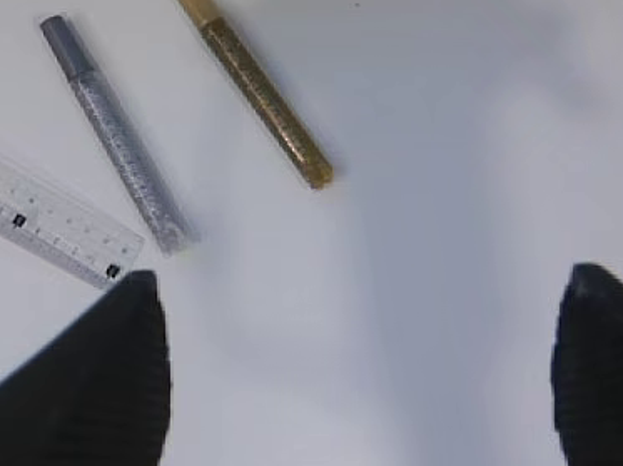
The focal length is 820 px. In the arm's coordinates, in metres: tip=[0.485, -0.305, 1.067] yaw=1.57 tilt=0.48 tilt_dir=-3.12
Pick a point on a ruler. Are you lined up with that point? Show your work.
Ruler: pixel (24, 209)
Where the gripper would land: (351, 201)
Gap right in the image ≈ -0.157 m
Gap up in the image ≈ -0.002 m
Image right, in the arm's axes = (cos(yaw), sin(yaw)) = (cos(1.57), sin(1.57)) = (0.001, 1.000)
Image up, in the arm's axes = (-sin(yaw), cos(yaw)) = (-1.000, 0.001)
Move = gap right × image right + gap up × image up = -0.157 × (0.001, 1.000) + (-0.002) × (-1.000, 0.001) = (0.002, -0.157) m
Goal = tip + move = (0.485, -0.305) + (0.002, -0.157) = (0.487, -0.462) m
Distance to move = √(0.002² + (-0.157)²) = 0.157 m
Lined up (within 0.02 m)? 0.157 ≥ 0.02, so no
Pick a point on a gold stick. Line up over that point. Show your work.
Gold stick: pixel (299, 146)
Where the gripper would land: (351, 201)
Gap right in the image ≈ -0.024 m
Gap up in the image ≈ 0.027 m
Image right, in the arm's axes = (cos(yaw), sin(yaw)) = (cos(1.57), sin(1.57)) = (0.001, 1.000)
Image up, in the arm's axes = (-sin(yaw), cos(yaw)) = (-1.000, 0.001)
Move = gap right × image right + gap up × image up = -0.024 × (0.001, 1.000) + 0.027 × (-1.000, 0.001) = (-0.027, -0.024) m
Goal = tip + move = (0.485, -0.305) + (-0.027, -0.024) = (0.458, -0.329) m
Distance to move = √((-0.027)² + (-0.024)²) = 0.036 m
Lined up to begin with (within 0.02 m)? 0.036 ≥ 0.02, so no
